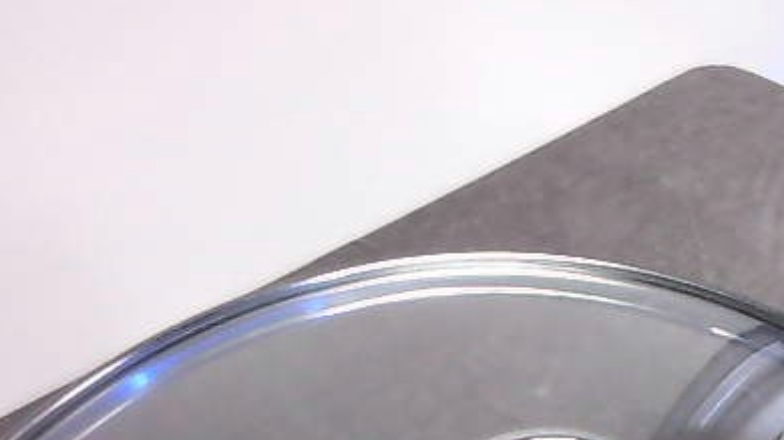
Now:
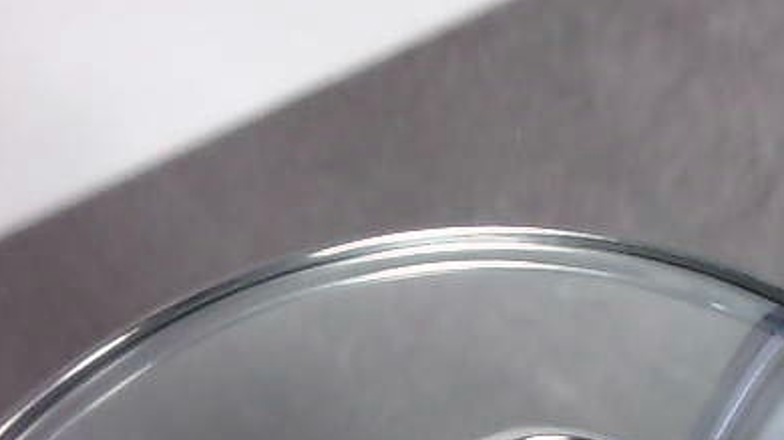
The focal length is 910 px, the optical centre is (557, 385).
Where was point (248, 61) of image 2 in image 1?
[288, 227]
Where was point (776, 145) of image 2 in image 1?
[717, 273]
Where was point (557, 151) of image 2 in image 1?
hidden
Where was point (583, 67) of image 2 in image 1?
[559, 220]
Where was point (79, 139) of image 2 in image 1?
[155, 292]
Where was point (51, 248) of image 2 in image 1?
hidden
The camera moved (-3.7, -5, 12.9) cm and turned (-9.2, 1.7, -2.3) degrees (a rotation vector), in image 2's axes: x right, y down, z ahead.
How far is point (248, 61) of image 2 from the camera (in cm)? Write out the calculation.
In image 1: (288, 227)
Lens distortion: small
Without the rotation = (288, 227) rotated by (9.2, -1.7, 2.3) degrees = (256, 56)
Disparity in x = 256 - 248 = 8 px, too small to triangulate
Estimated depth ~ 67.3 cm
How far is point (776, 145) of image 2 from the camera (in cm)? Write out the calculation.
In image 1: (717, 273)
Lens distortion: small
Without the rotation = (717, 273) rotated by (9.2, -1.7, 2.3) degrees = (702, 128)
Disparity in x = 702 - 776 = -74 px
Pixels from centre = 702 - 557 = 145 px
Depth = (focal length * move right - pixels from centre * move ahead) / disparity = (910 * (-3.7) - 145 * 12.9) / (-74) = (-3367 - 1870.5) / (-74) = -5237.5 / (-74) = 70.8 cm
